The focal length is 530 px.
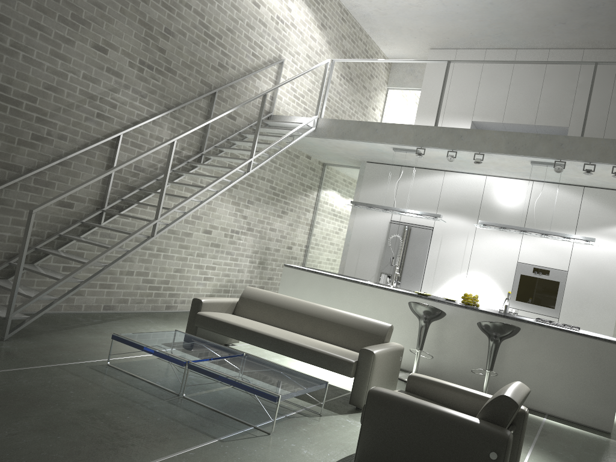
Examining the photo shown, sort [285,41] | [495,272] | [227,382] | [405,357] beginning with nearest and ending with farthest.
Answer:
[227,382] → [405,357] → [495,272] → [285,41]

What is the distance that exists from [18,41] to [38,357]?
9.82 ft

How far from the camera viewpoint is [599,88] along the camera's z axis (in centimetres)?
981

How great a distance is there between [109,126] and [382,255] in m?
4.94

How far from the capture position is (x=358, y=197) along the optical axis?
9.48 metres

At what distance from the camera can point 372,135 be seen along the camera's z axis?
25.8 ft

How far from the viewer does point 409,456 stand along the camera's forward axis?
3050 mm

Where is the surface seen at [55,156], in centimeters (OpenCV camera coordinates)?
(-265, -78, 561)

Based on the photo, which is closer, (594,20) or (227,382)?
(227,382)

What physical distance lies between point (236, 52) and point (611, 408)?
6581 millimetres

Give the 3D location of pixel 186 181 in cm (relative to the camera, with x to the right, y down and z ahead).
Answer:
(-168, -68, 735)

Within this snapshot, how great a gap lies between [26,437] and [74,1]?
446 centimetres

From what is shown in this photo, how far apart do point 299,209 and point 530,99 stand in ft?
16.3

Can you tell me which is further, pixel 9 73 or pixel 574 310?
pixel 574 310

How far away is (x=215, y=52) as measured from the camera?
7435mm

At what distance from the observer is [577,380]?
5880 mm

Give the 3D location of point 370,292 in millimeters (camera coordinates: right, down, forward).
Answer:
(834, 818, 7147)

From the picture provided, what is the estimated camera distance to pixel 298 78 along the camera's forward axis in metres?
9.36

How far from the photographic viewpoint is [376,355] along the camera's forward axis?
15.1 feet

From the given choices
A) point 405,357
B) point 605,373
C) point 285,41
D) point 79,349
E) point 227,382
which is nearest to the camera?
point 227,382

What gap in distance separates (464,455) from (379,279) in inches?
243

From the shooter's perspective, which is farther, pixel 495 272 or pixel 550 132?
pixel 550 132

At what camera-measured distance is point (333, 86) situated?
10.5m
